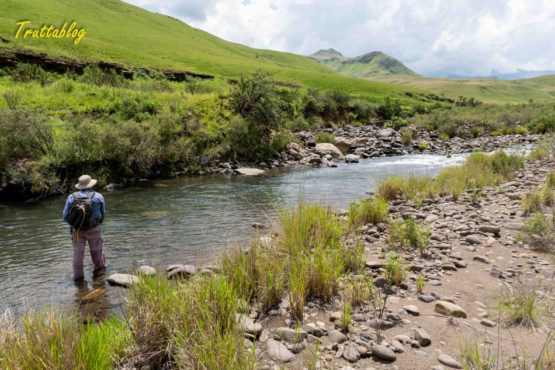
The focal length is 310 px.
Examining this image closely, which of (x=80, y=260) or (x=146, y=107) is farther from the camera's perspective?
(x=146, y=107)

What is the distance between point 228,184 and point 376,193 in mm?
8773

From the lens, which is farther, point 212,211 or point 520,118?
point 520,118

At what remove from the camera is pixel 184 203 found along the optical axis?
44.8 ft

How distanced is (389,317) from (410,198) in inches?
318

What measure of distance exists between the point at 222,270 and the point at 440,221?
21.1ft

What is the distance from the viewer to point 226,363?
2.81 metres

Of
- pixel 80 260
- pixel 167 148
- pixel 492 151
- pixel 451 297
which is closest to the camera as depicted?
pixel 451 297

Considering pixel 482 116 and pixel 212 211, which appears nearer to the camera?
pixel 212 211

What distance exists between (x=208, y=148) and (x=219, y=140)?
60.8 inches

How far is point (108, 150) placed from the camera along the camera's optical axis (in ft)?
58.2

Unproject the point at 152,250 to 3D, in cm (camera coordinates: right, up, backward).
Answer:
(-342, -180, -840)

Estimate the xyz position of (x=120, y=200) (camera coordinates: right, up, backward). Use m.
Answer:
(-7.29, -0.73, -14.17)

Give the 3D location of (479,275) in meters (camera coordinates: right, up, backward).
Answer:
(3.36, -1.51, -5.09)

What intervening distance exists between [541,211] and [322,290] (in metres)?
6.71

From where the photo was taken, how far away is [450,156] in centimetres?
2658

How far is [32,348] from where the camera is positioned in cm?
272

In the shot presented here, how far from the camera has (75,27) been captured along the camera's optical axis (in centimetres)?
7838

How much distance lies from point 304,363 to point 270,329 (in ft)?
2.58

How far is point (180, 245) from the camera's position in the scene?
8625 mm

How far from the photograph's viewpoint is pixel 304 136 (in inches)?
1308

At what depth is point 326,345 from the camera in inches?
136

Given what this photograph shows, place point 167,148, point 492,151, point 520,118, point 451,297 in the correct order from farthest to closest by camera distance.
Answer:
point 520,118 > point 492,151 > point 167,148 > point 451,297
